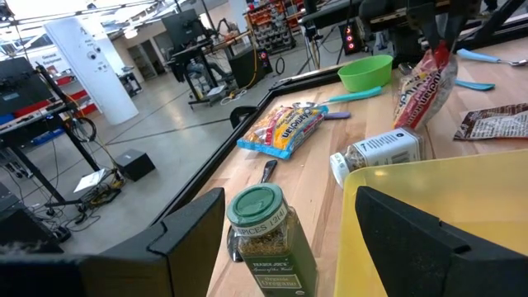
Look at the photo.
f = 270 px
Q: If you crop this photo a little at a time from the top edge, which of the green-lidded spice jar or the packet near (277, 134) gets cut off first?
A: the packet
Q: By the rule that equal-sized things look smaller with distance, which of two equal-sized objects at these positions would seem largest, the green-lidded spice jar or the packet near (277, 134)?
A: the green-lidded spice jar
